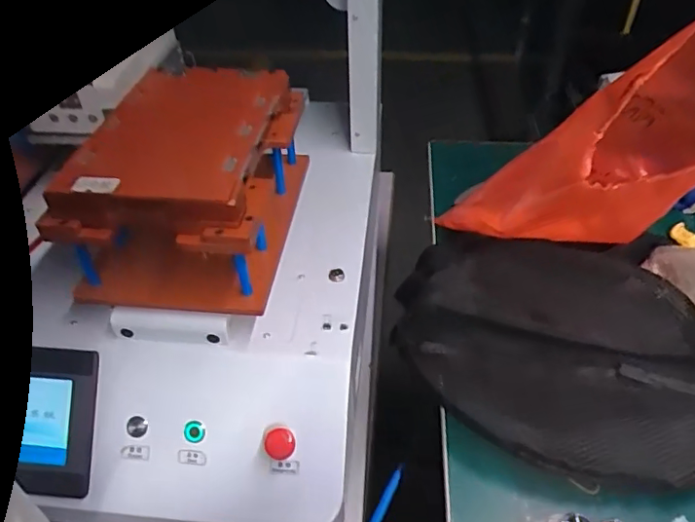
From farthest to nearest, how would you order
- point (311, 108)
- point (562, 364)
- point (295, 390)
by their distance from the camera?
1. point (311, 108)
2. point (295, 390)
3. point (562, 364)

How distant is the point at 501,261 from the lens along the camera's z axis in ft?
1.739

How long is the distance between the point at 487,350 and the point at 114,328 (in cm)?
36.6

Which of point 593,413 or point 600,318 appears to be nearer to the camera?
point 593,413

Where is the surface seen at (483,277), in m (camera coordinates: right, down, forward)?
(0.127, 0.015, 0.511)

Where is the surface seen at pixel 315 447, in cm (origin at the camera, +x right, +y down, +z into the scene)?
(-3.1, 18.0, 52.6)

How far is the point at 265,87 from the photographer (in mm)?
597

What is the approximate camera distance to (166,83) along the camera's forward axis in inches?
23.94

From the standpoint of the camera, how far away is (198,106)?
0.604 meters

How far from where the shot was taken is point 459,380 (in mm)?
480

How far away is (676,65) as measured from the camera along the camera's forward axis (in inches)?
18.61

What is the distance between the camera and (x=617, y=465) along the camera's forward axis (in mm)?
397

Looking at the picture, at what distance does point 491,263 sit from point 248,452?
30.1 cm

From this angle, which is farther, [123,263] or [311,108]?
[311,108]

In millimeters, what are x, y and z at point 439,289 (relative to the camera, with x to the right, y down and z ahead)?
(88, 28, 522)

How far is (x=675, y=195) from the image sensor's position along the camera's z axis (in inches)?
19.27

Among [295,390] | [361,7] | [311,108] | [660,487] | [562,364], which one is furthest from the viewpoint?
[311,108]

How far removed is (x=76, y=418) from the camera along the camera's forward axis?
1.809 ft

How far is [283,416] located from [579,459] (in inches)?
10.49

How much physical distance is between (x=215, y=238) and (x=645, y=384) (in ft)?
1.224

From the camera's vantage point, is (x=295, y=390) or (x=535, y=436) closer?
(x=535, y=436)

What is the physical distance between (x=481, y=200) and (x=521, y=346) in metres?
0.150

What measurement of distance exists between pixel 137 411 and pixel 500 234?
0.404m
